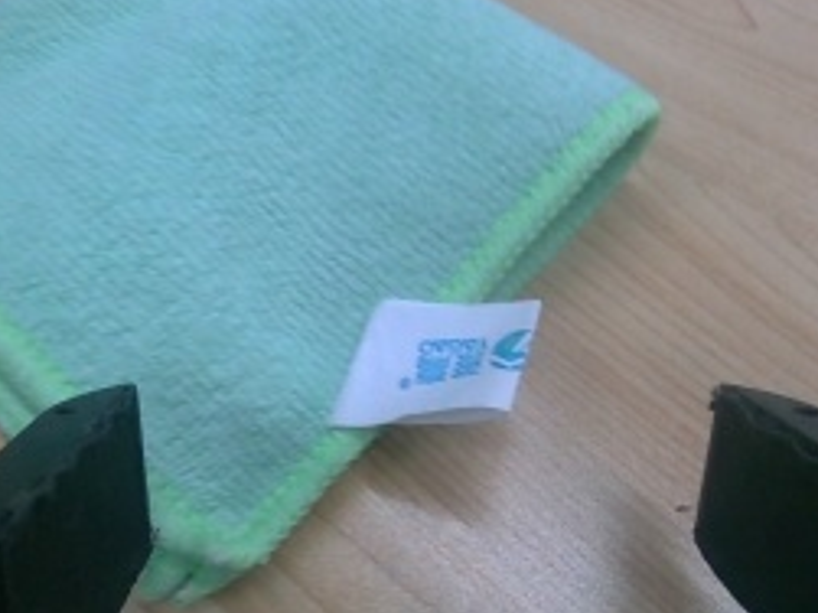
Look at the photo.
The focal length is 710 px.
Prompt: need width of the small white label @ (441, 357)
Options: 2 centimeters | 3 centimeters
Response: 2 centimeters

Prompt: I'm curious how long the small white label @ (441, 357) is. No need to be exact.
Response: 3 centimeters

